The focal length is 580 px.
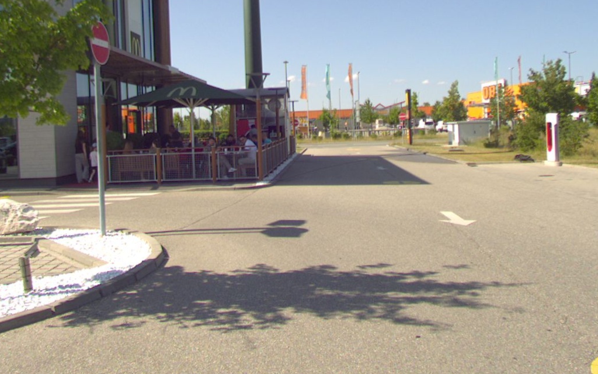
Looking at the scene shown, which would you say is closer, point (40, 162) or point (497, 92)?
point (40, 162)

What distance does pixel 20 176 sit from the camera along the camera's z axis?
16483mm

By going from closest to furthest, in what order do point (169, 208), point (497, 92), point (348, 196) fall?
point (169, 208), point (348, 196), point (497, 92)

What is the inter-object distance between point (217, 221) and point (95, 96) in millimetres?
2812

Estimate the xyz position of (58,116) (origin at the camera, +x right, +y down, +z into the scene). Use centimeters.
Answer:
(-227, -64, 533)

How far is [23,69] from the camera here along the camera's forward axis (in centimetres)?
500

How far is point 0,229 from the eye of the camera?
28.3ft

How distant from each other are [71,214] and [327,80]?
66095 mm

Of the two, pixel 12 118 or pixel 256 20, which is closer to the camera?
pixel 12 118

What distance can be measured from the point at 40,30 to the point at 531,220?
25.4 ft

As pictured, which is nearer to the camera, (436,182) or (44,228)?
(44,228)

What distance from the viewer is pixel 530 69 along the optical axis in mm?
41056

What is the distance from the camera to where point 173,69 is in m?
23.9

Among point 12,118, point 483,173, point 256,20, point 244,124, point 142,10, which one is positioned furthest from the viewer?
point 256,20

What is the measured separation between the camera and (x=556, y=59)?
40165 mm

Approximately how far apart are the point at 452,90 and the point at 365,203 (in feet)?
142

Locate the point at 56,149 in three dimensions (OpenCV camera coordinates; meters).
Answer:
(-7.08, -1.06, 16.52)

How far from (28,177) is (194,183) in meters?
4.83

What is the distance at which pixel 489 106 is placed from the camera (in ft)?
261

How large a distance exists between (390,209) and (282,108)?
57.0 ft

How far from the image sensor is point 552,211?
10.5m

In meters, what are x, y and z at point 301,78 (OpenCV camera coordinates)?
(0.25, -13.68, 75.14)

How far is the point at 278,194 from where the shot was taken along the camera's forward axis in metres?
13.7
